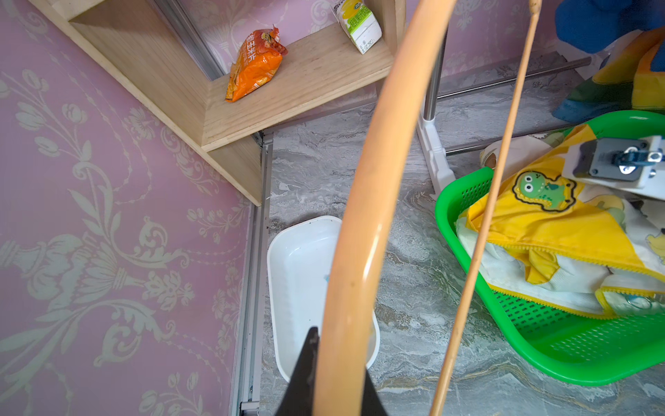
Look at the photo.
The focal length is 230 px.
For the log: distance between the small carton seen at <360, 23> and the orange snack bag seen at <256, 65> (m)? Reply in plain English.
From the small carton seen at <360, 23> to the orange snack bag seen at <256, 65> it is 0.187 meters.
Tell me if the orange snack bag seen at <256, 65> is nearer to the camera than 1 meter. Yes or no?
yes
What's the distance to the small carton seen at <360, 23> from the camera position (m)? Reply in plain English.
The range from the camera to the small carton seen at <360, 23> is 0.372 meters.
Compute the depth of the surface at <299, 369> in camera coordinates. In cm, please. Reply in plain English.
Seen from the camera, the surface at <299, 369> lies at a depth of 7.1 centimeters.
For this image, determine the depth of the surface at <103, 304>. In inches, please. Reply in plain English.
Along the camera's viewing axis, the surface at <103, 304> is 11.0 inches out.
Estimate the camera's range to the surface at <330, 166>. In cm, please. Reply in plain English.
The surface at <330, 166> appears at a camera distance of 59.3 centimeters.
